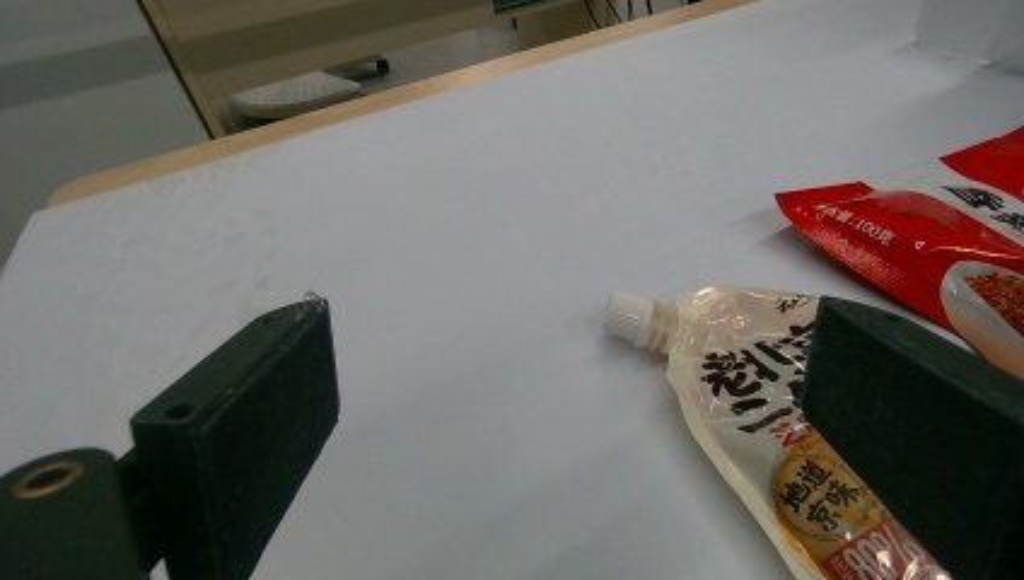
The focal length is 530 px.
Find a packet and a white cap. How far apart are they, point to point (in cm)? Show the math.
Packet: pixel (730, 332), depth ~ 20.8 cm
White cap: pixel (631, 308), depth ~ 20.2 cm
Difference in the image plane ~ 4.2 cm
Depth difference = 20.8 - 20.2 = 0.6 cm
Distance = sqrt(difference in the image plane**2 + depth difference**2) = sqrt(4.2**2 + 0.6**2) = 4.2 cm
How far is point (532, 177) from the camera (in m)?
0.32
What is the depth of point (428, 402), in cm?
20.5
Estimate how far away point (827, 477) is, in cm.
15.3
